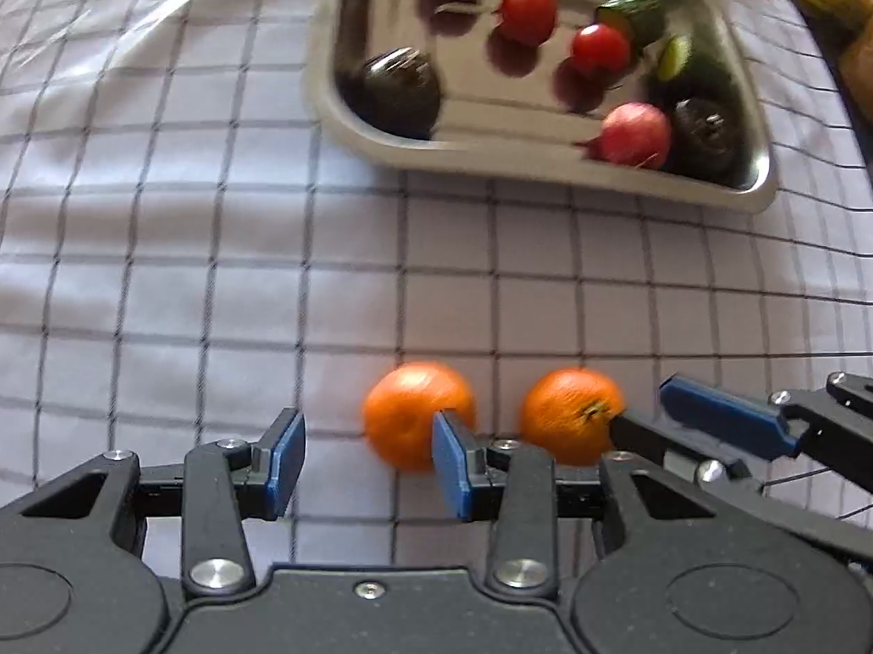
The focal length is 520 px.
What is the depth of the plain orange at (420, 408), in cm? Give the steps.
Real span ≈ 4.2 cm
Edges: (375, 454), (458, 372)
Span in pixels = √((458 - 375)² + (454 - 372)²) = 117 px
Distance = focal length · real span / span in pixels = 520 · 4.2 / 117 = 18.7 cm
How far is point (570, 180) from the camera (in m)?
0.201
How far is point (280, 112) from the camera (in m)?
0.238
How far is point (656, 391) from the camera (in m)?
0.217
